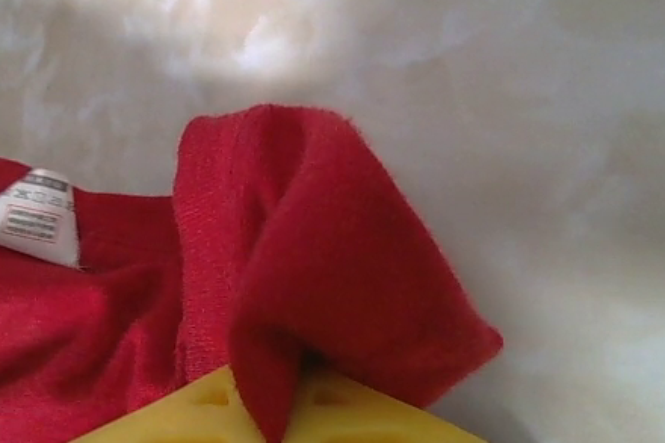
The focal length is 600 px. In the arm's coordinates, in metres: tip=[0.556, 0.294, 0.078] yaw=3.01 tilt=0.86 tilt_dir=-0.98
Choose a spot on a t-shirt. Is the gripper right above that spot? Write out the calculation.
T-shirt: pixel (307, 244)
Where the gripper would land: (421, 352)
Gap right in the image ≈ 0.016 m (measured parallel to the ground, though from here the point appears left of the landing spot)
Gap up in the image ≈ 0.023 m
Image right, in the arm's axes = (cos(yaw), sin(yaw)) = (cos(3.01), sin(3.01)) = (-0.991, 0.131)
Image up, in the arm's axes = (-sin(yaw), cos(yaw)) = (-0.131, -0.991)
Move = gap right * image right + gap up * image up = 0.016 * (-0.991, 0.131) + 0.023 * (-0.131, -0.991) = (-0.019, -0.021) m
Target = tip + move = (0.556, 0.294) + (-0.019, -0.021) = (0.537, 0.273) m
Length of the move = sqrt((-0.019)^2 + (-0.021)^2) = 0.028 m
Lined up (within 0.02 m)? 0.028 >= 0.02, so no
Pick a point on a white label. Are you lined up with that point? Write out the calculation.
White label: pixel (32, 216)
Where the gripper would land: (421, 352)
Gap right in the image ≈ -0.074 m
Gap up in the image ≈ 0.033 m
Image right, in the arm's axes = (cos(yaw), sin(yaw)) = (cos(3.01), sin(3.01)) = (-0.991, 0.131)
Image up, in the arm's axes = (-sin(yaw), cos(yaw)) = (-0.131, -0.991)
Move = gap right * image right + gap up * image up = -0.074 * (-0.991, 0.131) + 0.033 * (-0.131, -0.991) = (0.069, -0.042) m
Target = tip + move = (0.556, 0.294) + (0.069, -0.042) = (0.625, 0.252) m
Length of the move = sqrt(0.069^2 + (-0.042)^2) = 0.081 m
Lined up (within 0.02 m)? 0.081 >= 0.02, so no
